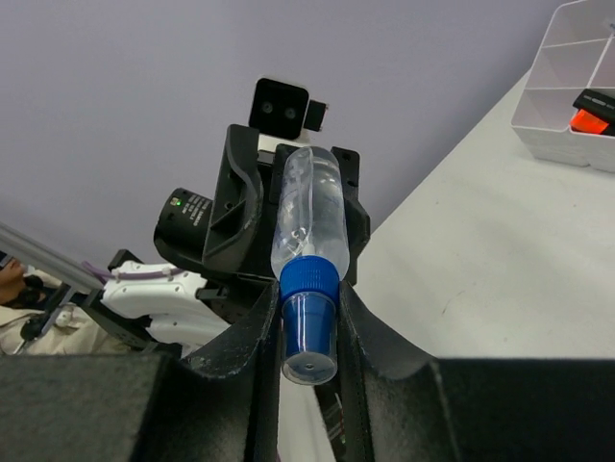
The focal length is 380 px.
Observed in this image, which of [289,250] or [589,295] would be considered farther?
[589,295]

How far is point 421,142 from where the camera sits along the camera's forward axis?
0.738 m

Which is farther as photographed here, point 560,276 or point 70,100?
point 70,100

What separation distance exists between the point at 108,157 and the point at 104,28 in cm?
19.1

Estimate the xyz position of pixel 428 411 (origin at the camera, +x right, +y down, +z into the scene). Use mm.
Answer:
(12, 19, 41)

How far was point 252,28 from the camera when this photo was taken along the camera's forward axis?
58.7cm

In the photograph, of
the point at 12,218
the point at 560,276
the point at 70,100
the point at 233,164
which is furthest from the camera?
the point at 12,218

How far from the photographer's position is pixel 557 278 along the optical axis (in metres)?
0.430

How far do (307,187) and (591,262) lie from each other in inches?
15.55

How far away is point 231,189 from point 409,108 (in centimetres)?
55.5

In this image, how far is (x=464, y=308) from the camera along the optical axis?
0.499 metres

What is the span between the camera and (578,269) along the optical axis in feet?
1.370

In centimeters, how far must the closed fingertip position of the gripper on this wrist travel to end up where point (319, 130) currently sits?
18.4

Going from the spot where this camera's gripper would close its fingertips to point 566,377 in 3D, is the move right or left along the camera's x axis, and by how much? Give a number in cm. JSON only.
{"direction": "right", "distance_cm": 2.4}

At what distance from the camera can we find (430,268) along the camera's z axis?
0.586 metres

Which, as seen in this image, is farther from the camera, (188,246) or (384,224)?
(384,224)

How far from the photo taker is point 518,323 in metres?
0.434

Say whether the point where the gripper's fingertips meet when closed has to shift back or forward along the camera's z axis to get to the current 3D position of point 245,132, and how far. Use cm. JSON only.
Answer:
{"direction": "forward", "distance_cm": 10.2}

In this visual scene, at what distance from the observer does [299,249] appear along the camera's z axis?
0.145m

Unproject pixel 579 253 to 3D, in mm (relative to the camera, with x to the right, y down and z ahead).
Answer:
(303, 19, 427)

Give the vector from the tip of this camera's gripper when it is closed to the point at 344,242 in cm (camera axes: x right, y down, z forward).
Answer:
(1.3, -1.6, 0.6)

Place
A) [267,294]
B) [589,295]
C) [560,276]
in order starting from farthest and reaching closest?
[560,276] > [589,295] > [267,294]

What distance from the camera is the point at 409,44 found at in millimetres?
653

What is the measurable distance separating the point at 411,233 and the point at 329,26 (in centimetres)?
37.1

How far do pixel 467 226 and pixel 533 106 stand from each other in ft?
0.625

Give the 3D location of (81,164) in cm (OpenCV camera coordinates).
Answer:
(-38.4, -11.9, 61.5)

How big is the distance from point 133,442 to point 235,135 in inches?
9.18
